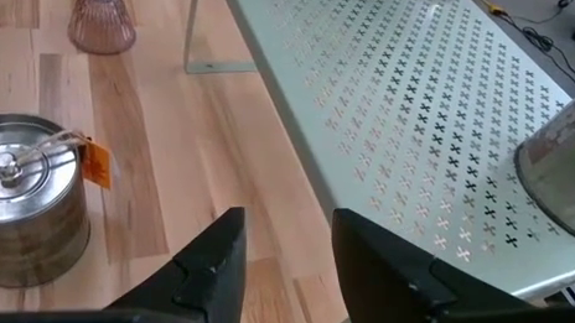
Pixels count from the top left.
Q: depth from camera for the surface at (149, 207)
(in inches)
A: Estimated at 12.5 in.
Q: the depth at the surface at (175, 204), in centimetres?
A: Roughly 32.7 cm from the viewpoint.
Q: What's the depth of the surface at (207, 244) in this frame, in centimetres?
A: Its depth is about 8.1 cm.
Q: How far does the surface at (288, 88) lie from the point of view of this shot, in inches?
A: Maybe 8.6 in.
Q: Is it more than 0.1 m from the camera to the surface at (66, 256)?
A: yes
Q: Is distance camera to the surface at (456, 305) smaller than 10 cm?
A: yes
